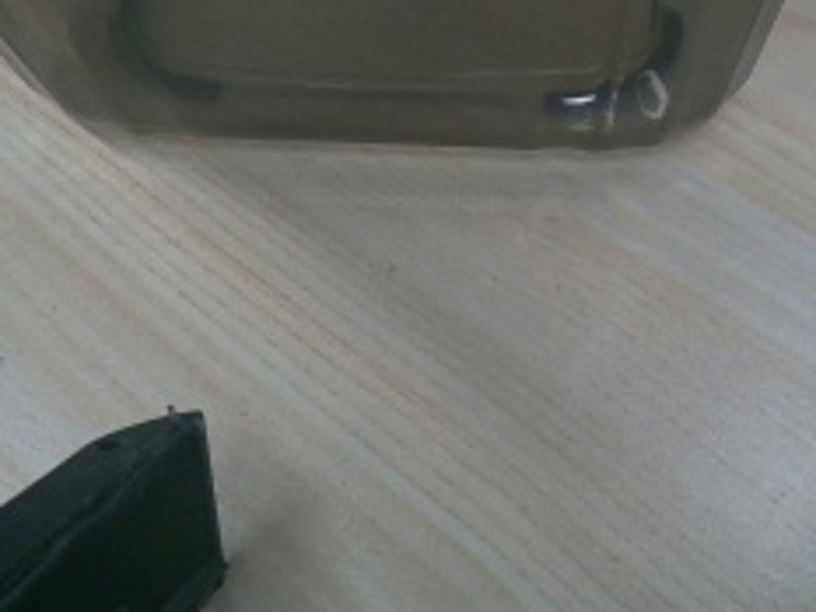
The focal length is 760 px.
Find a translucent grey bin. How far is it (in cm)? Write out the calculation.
Location: (474, 57)
Opposite edges: (15, 59), (754, 59)
Size in the image = 754 − 15 = 739 px
Physical size ≈ 13.6 cm
Distance = focal length × physical size / size in the image = 760 × 13.6 / 739 = 14.0 cm
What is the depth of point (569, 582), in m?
0.098
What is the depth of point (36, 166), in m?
0.129
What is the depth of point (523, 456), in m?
0.106
